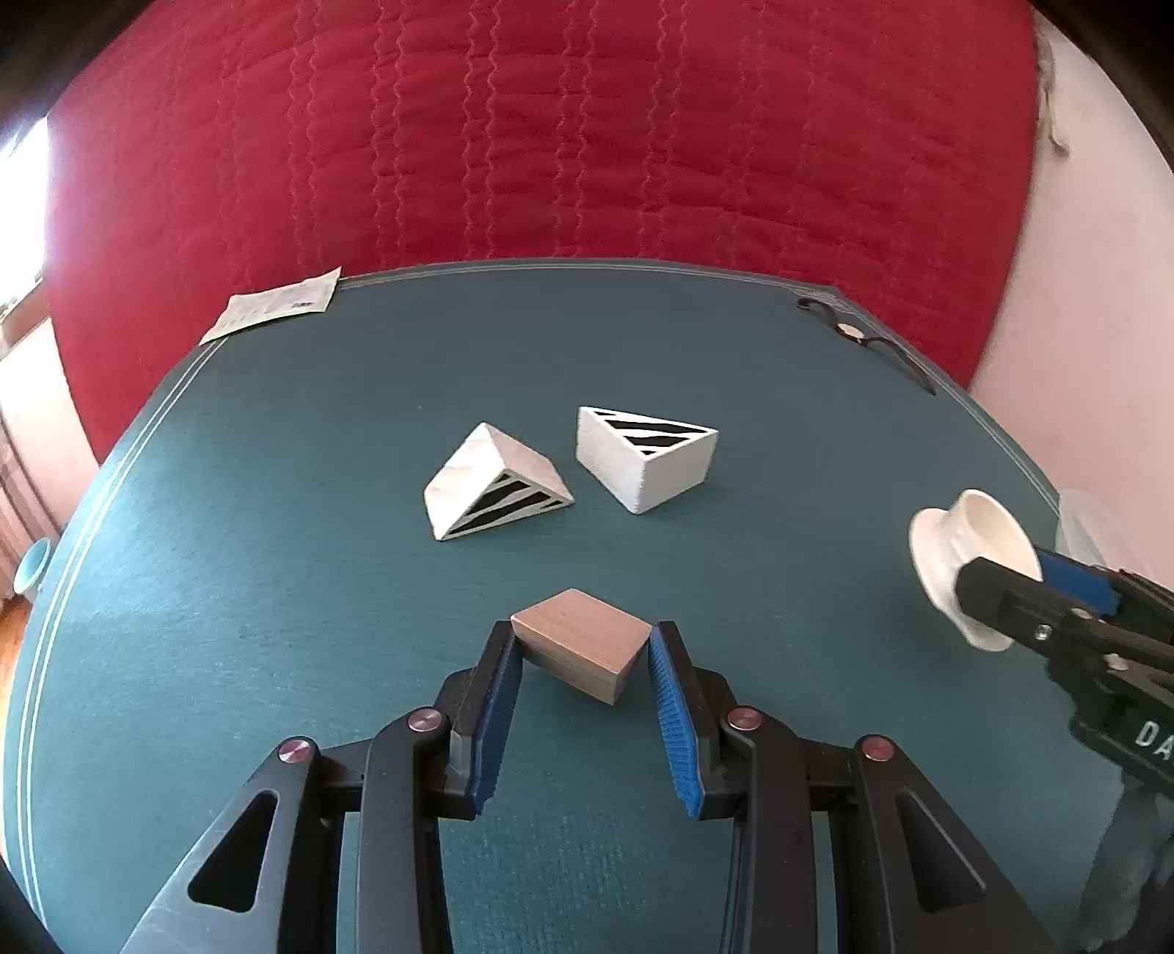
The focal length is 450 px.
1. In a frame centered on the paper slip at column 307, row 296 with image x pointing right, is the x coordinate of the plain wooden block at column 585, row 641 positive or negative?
Positive
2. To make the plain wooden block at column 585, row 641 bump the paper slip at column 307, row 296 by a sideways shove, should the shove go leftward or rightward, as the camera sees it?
Leftward
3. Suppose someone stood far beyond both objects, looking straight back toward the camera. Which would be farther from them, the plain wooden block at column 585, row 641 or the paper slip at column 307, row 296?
The plain wooden block
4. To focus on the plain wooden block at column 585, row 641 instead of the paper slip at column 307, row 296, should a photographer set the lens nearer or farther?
Nearer
